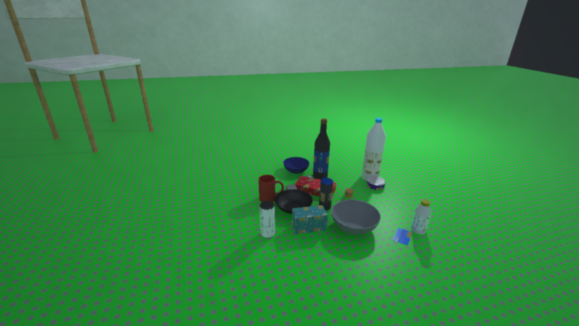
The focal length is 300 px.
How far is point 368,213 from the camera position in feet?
3.952

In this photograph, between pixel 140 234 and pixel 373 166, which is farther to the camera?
pixel 373 166

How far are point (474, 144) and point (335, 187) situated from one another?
1.153 metres

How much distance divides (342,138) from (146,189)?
1196mm

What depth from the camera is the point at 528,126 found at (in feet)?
7.439

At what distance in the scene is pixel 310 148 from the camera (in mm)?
1840

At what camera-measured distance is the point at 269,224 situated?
108.6cm

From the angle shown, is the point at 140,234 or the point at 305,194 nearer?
the point at 140,234

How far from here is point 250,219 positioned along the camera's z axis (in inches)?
47.88

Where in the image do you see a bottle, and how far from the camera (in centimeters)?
[373, 150], 141.8 centimeters

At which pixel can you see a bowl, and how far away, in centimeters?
[355, 216], 122.0 centimeters

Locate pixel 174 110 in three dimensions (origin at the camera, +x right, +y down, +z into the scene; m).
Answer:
(-0.927, -0.425, 2.473)

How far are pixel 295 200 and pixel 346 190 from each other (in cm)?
23.8

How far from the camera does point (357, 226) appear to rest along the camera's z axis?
1173 mm

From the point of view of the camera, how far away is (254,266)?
0.992 meters

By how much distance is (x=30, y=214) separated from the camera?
4.041 feet

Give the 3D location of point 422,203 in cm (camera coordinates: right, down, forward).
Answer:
(49.1, 14.9, 110.4)

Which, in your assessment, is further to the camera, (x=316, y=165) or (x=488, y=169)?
(x=488, y=169)

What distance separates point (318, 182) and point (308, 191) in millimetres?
70
